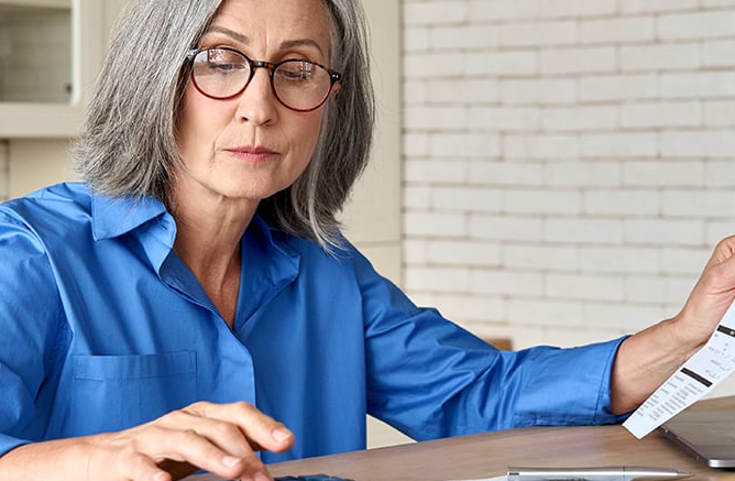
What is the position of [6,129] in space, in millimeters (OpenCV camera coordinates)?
(-1014, -312, 4017)

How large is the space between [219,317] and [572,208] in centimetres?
290

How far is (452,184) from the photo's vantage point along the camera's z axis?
497cm

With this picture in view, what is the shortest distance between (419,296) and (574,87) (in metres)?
0.98

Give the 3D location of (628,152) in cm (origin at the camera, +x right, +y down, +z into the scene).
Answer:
(84, -28, 452)

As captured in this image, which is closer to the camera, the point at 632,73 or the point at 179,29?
the point at 179,29

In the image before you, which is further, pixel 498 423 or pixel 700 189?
pixel 700 189

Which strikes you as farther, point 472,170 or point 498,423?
point 472,170

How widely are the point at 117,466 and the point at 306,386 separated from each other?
2.53ft

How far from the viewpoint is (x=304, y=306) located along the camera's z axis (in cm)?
208

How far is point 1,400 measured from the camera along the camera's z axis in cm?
162

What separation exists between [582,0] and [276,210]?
267cm

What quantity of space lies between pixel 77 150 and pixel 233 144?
11.8 inches

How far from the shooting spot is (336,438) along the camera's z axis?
210cm

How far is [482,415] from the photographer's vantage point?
6.81 feet

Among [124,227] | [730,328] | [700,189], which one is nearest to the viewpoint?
[730,328]

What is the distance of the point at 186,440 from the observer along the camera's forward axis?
49.1 inches

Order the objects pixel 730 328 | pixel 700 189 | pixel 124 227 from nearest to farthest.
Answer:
pixel 730 328 < pixel 124 227 < pixel 700 189

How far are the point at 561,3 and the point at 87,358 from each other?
10.4 feet

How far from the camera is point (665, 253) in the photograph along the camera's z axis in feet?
14.6

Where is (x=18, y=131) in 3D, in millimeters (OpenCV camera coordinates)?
(-985, -308, 4040)

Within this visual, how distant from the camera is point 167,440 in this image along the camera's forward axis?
1.27 m

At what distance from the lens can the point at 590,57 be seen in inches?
180
